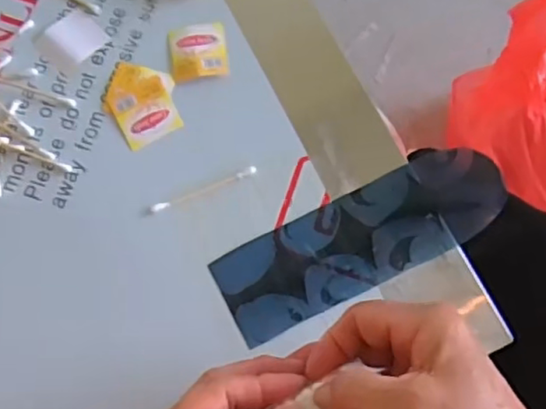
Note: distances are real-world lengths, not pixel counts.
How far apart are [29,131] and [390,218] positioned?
25.2 cm

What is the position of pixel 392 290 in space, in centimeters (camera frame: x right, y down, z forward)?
(7.4, 5.3, 38.9)

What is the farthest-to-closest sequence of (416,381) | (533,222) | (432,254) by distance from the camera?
(533,222) → (432,254) → (416,381)

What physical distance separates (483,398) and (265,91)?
0.801 ft

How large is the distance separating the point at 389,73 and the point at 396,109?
58mm

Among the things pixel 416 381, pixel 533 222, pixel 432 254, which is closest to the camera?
pixel 416 381

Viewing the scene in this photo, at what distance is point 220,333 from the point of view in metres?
0.389

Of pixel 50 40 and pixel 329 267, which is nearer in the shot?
pixel 329 267

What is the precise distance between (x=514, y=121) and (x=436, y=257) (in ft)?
1.029

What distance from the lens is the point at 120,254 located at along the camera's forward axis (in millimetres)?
406

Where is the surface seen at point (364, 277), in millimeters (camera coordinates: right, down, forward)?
(57, 46, 393)

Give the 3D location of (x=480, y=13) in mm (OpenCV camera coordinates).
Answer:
(308, -284, 917)

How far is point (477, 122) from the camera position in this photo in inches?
28.22

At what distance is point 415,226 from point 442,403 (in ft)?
0.512

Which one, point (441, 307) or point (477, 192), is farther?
point (477, 192)

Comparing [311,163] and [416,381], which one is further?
[311,163]

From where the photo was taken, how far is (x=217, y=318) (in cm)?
39.1

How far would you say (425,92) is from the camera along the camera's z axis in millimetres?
915

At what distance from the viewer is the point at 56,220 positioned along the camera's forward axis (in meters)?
0.412

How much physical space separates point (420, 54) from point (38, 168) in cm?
66.9

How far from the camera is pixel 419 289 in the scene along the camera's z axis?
39.0 cm

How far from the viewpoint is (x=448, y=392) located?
0.869 feet

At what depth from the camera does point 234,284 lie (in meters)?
0.394
